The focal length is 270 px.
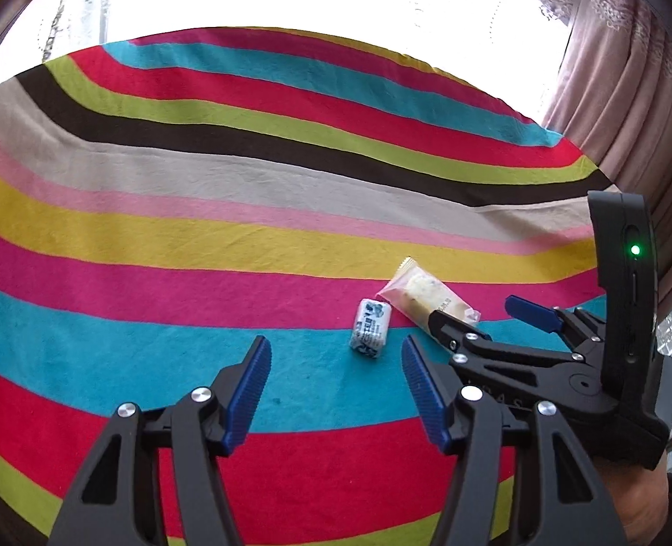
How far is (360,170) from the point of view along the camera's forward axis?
290 millimetres

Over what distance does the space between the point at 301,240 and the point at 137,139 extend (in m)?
0.210

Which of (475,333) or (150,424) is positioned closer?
(150,424)

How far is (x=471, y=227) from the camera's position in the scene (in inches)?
11.76

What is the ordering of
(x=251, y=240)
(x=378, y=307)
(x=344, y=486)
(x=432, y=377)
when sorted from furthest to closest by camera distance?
(x=251, y=240), (x=378, y=307), (x=344, y=486), (x=432, y=377)

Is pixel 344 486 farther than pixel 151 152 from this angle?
No

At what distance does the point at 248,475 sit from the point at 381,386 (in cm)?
9.4

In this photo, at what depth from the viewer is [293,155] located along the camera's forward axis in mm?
264

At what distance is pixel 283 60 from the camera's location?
0.974 feet

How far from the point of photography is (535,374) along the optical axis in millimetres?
89

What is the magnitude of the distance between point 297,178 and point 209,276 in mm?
133

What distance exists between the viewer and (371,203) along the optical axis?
0.266 m

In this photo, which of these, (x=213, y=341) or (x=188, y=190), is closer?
(x=213, y=341)

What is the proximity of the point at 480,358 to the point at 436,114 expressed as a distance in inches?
16.00

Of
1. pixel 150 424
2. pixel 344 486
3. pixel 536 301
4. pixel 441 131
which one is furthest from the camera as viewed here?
pixel 441 131

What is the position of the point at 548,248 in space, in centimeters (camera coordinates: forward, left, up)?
(29.1, -29.2, 3.4)

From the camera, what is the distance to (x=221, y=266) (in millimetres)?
180

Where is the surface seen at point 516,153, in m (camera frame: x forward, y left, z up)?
(0.378, -0.324, 0.216)

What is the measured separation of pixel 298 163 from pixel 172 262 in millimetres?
160

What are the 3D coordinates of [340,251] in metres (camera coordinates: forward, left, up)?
(0.218, -0.004, 0.018)

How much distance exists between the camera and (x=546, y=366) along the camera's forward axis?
9.8 centimetres

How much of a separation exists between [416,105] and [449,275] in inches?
11.76

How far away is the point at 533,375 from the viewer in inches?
3.51
